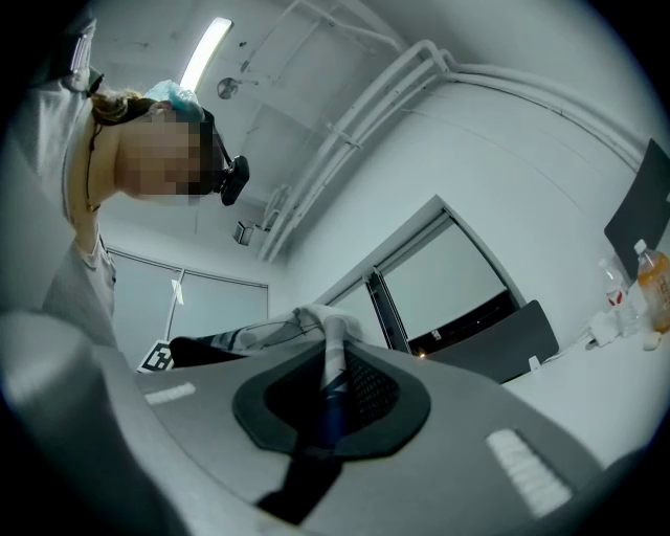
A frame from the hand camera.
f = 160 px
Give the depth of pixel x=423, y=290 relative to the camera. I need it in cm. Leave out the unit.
97.1

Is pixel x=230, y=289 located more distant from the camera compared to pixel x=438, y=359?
yep

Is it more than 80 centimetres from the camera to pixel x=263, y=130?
yep

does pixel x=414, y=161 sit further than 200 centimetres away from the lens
nope

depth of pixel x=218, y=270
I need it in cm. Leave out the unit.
180.0

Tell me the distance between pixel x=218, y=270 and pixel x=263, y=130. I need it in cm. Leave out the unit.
194.5

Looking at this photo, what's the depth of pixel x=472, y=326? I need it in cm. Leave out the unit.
70.6

